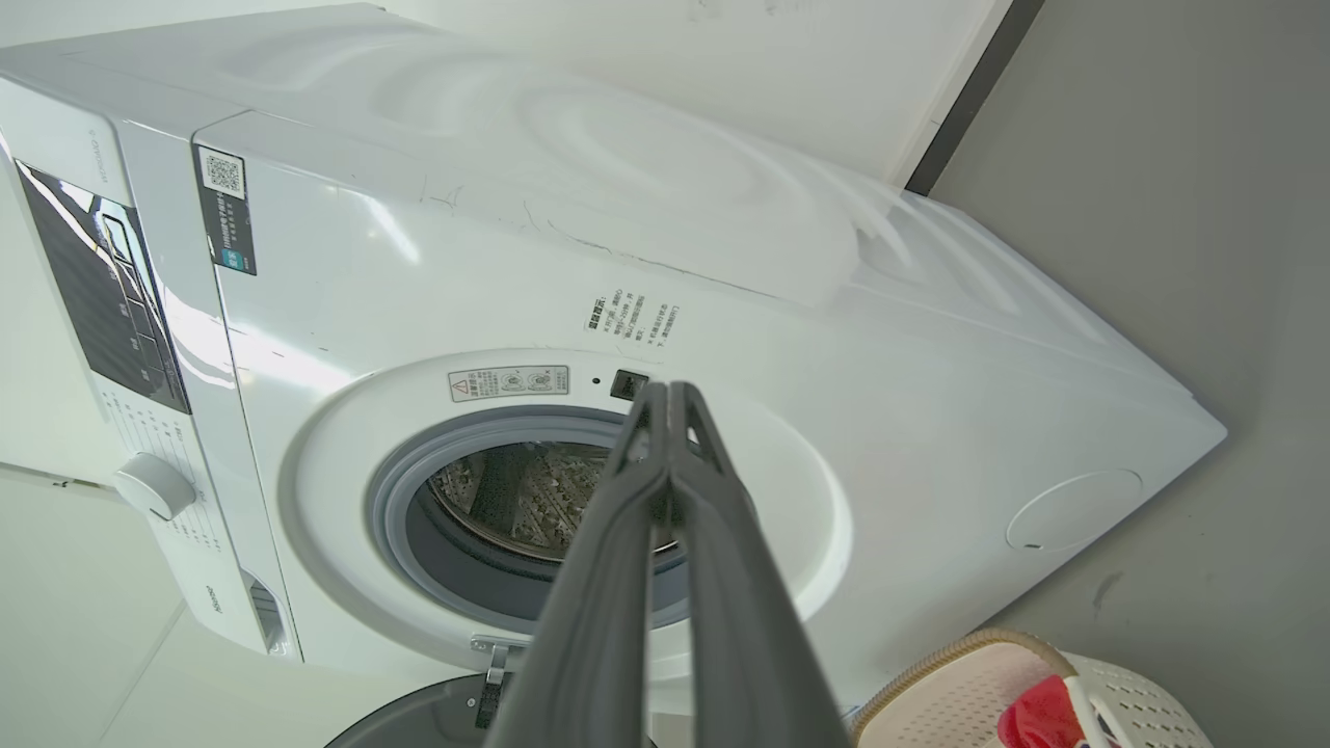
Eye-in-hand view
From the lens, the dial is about 372 millimetres away.
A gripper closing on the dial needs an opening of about 54 millimetres.
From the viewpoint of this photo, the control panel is 292 millimetres away.
